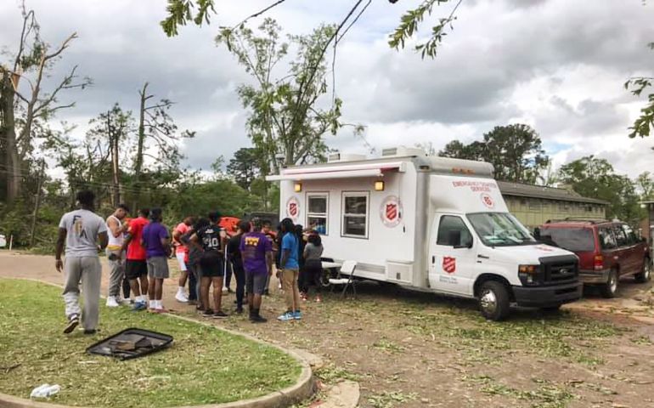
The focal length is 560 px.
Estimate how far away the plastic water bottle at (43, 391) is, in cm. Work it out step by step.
Endpoints: (30, 392), (60, 389)
Real span ≈ 25.1 cm
Span in the image = √((60 - 30)² + (392 - 389)²) = 30 px
Distance from the camera = focal length · real span / span in the image = 560 · 25.1 / 30 = 468.5 cm
